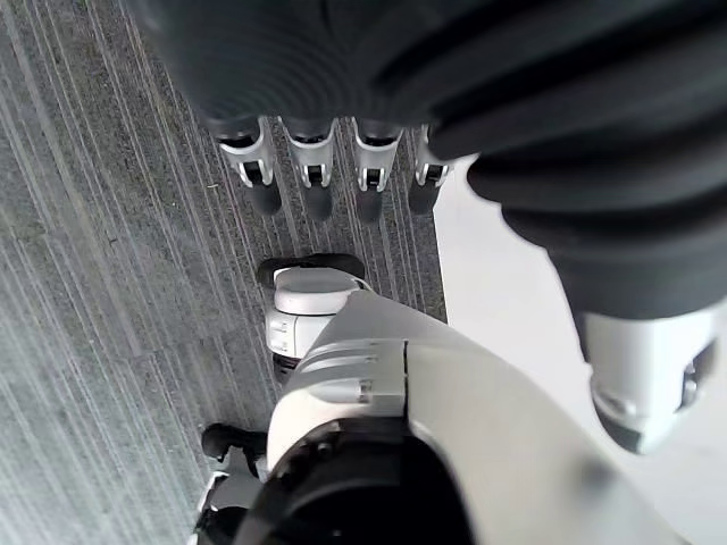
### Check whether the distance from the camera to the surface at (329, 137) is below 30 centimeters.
Yes

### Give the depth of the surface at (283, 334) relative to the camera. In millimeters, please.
Roughly 324 millimeters.

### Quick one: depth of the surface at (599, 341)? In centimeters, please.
I'd estimate 8.1 centimeters.

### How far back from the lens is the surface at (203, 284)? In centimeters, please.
It's roughly 62.8 centimeters from the lens.

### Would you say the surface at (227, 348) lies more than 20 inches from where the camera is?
Yes

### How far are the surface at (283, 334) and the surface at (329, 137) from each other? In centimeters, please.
Around 21.3 centimeters.

